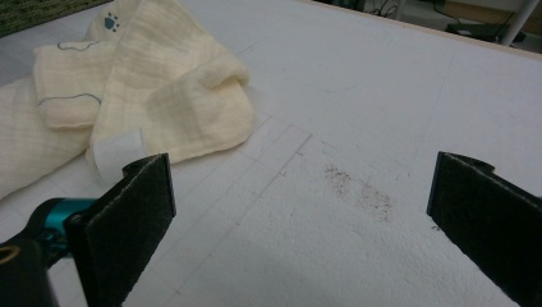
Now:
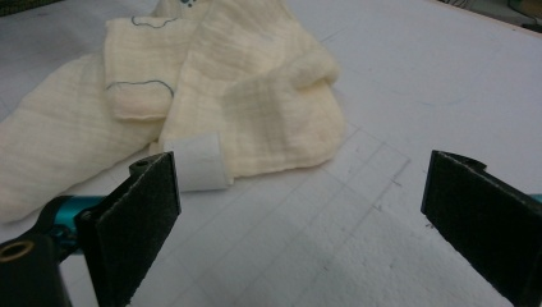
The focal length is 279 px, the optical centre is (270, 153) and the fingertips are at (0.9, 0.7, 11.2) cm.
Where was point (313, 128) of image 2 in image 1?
[226, 118]
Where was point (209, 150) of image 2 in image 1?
[133, 143]
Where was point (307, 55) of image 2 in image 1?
[214, 60]
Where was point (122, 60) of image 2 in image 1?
[51, 80]
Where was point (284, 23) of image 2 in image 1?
[197, 37]
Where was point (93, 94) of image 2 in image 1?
[27, 110]
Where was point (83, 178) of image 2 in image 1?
[25, 183]
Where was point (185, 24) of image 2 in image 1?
[107, 45]
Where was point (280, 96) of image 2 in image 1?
[190, 94]
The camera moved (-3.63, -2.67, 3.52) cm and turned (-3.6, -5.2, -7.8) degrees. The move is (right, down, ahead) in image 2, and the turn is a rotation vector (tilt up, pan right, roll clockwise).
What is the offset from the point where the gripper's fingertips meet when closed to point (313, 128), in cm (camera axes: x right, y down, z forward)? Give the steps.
Match in image 1: (226, 118)
Lens distortion: small
Without the rotation = (226, 118) rotated by (3.6, 5.2, 7.8) degrees = (258, 97)
Parallax in x = 258 − 313 = -55 px
Pixels from centre = 258 − 270 = -12 px
Depth = (focal length × move right − pixels from centre × move ahead) ÷ parallax = (279 × (-3.63) − (-12) × 3.52) ÷ (-55) = (-1012.77 − (-42.24)) ÷ (-55) = -970.53 ÷ (-55) = 17.6 cm
Right of the camera = (x − centre x) × depth ÷ focal length = (313 − 270) × 17.6 ÷ 279 = 2.7 cm
Down from the camera = (y − centre y) × depth ÷ focal length = (128 − 153) × 17.6 ÷ 279 = -1.6 cm
Offset = (right, down, depth) − fingertips = (2.7, -1.6, 17.6) − (0.9, 0.7, 11.2) = (1.8, -2.3, 6.4) cm
Between the fingers? no
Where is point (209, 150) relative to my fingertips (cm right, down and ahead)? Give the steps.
Match in image 1: (133, 143)
Lens distortion: small
Without the rotation = (133, 143) rotated by (3.6, 5.2, 7.8) degrees = (166, 110)
Parallax in x = 166 − 209 = -43 px
Pixels from centre = 166 − 270 = -104 px
Depth = (focal length × move right − pixels from centre × move ahead) ÷ parallax = (279 × (-3.63) − (-104) × 3.52) ÷ (-43) = (-1012.77 − (-366.08)) ÷ (-43) = -646.69 ÷ (-43) = 15.0 cm
Right of the camera = (x − centre x) × depth ÷ focal length = (209 − 270) × 15.0 ÷ 279 = -3.3 cm
Down from the camera = (y − centre y) × depth ÷ focal length = (150 − 153) × 15.0 ÷ 279 = -0.2 cm
Offset = (right, down, depth) − fingertips = (-3.3, -0.2, 15.0) − (0.9, 0.7, 11.2) = (-4.2, -0.9, 3.8) cm
Between the fingers? no
